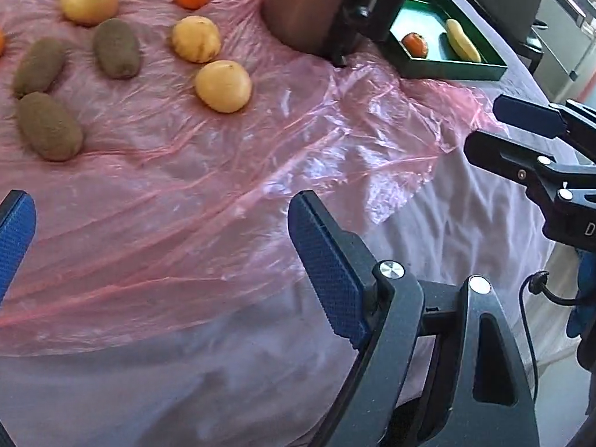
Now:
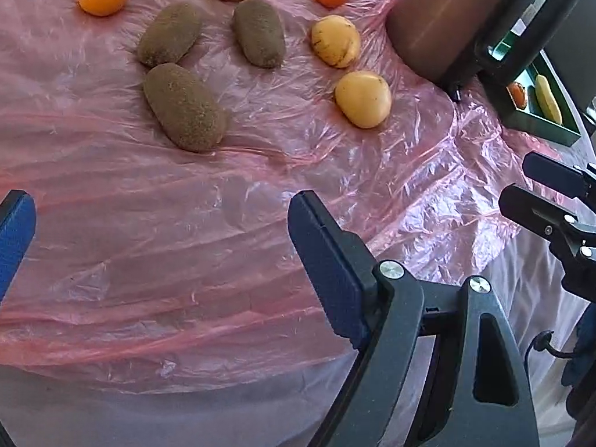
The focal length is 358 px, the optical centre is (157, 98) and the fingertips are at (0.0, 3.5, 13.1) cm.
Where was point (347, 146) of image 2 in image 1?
[206, 133]
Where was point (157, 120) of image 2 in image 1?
[28, 141]
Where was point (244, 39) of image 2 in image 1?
[101, 58]
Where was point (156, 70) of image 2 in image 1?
[23, 100]
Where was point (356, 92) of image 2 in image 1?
[211, 82]
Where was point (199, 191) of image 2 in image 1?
[58, 192]
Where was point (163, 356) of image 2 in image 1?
[39, 327]
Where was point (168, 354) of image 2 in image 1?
[44, 325]
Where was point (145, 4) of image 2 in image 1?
[21, 45]
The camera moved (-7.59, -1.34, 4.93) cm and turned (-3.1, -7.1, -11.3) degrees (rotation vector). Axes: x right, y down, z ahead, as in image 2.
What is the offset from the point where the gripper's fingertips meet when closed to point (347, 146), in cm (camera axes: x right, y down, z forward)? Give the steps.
Match in image 1: (206, 133)
Lens distortion: too large to triangulate
Depth ≈ 25.5 cm
Right of the camera ≈ 15.2 cm
Down from the camera ≈ 3.9 cm
From the fingertips = (right, down, depth) - fingertips = (15.2, 3.9, 25.5) - (0.0, 3.5, 13.1) = (15.2, 0.4, 12.4) cm
Between the fingers? no
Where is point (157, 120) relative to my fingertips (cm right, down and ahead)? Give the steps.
Match in image 1: (28, 141)
Lens distortion: too large to triangulate
Depth ≈ 25.3 cm
Right of the camera = (x - centre x) · depth / focal length = (157 - 157) · 25.3 / 358 = 0.0 cm
Down from the camera = (y - centre y) · depth / focal length = (120 - 98) · 25.3 / 358 = 1.6 cm
From the fingertips = (right, down, depth) - fingertips = (0.0, 1.6, 25.3) - (0.0, 3.5, 13.1) = (0.0, -1.9, 12.2) cm
Between the fingers? no
